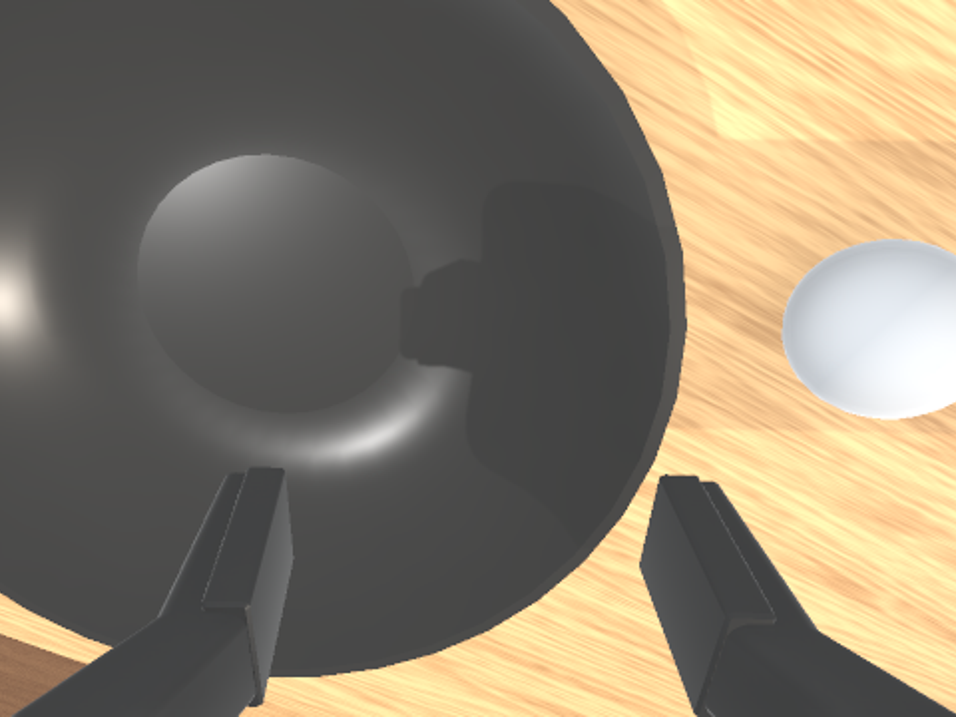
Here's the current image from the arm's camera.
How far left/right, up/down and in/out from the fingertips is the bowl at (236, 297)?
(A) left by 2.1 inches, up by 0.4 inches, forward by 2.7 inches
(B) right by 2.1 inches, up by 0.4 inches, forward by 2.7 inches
A

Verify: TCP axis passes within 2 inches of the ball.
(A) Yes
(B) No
B

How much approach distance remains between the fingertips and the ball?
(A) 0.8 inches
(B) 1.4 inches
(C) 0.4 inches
B

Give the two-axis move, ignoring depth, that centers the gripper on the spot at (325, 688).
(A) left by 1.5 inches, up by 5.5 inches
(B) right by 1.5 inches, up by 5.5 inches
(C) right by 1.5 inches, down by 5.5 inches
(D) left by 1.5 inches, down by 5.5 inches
D

